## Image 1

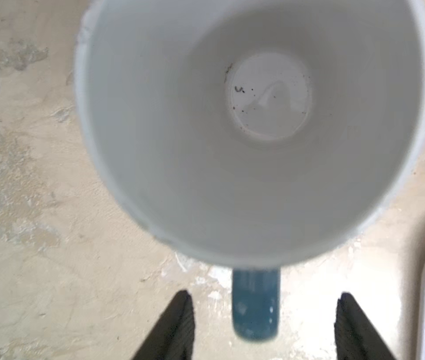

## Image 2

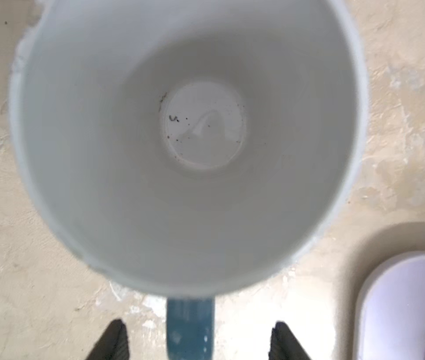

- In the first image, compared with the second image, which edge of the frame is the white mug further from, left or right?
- Left
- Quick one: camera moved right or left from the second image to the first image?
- Left
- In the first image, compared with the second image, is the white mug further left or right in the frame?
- Right
